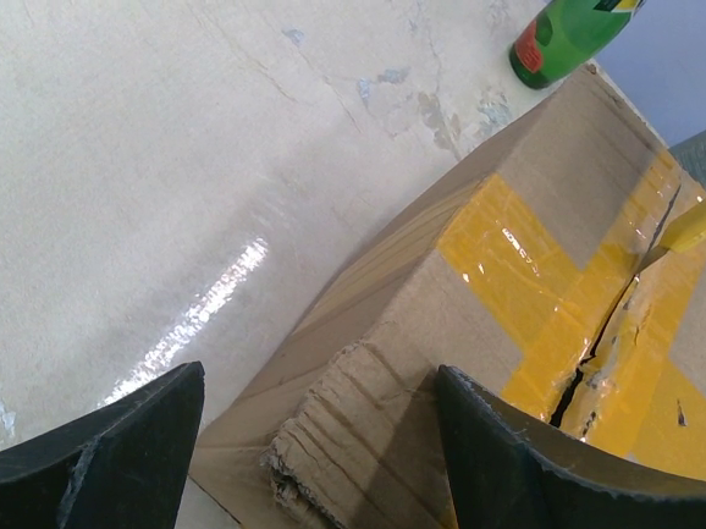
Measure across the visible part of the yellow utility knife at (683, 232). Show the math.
Physical size ≈ 1.3 cm
Edges: (675, 220), (693, 246)
Apparent size = √((693 - 675)² + (246 - 220)²) = 32 px
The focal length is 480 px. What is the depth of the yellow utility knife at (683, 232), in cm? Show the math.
Distance from the camera = focal length · physical size / apparent size = 480 · 1.3 / 32 = 19.5 cm
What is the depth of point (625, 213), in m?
0.210
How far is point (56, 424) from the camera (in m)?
0.248
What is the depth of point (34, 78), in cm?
28.7
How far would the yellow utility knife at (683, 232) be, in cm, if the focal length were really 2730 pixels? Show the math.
Distance from the camera = focal length · physical size / apparent size = 2730 · 1.3 / 32 = 110.9 cm
